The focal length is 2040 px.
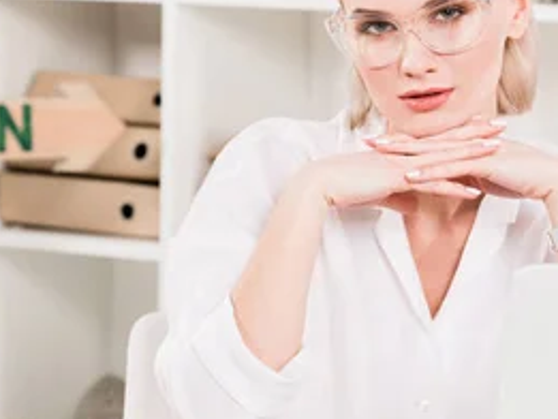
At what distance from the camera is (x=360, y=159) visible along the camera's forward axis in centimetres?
222

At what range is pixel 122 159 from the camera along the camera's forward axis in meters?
3.86

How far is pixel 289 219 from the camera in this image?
2.19 m

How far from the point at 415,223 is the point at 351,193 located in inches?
8.2

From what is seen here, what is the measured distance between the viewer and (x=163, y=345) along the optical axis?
223 cm

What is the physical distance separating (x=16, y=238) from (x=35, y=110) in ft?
0.97

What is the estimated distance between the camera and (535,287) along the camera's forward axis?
1666 mm

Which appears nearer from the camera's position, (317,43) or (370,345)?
(370,345)

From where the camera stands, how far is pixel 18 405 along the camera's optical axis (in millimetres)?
4049

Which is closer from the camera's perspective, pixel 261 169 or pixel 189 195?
pixel 261 169

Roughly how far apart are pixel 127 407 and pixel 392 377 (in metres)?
0.31

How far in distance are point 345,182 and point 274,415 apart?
0.87 feet

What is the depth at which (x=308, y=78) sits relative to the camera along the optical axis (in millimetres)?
4014

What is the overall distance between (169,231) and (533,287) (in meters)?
2.13

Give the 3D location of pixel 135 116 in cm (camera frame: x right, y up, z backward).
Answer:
(-27, 18, -388)

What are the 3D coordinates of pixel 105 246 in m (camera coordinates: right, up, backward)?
(-0.33, -0.07, -3.85)

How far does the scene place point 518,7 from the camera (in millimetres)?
2364

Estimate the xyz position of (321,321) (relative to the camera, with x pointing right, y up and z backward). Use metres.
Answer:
(0.05, -0.13, -2.43)

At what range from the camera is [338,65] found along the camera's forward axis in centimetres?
397

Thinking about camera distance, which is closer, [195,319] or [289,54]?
[195,319]

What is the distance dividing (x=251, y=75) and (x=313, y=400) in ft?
5.01
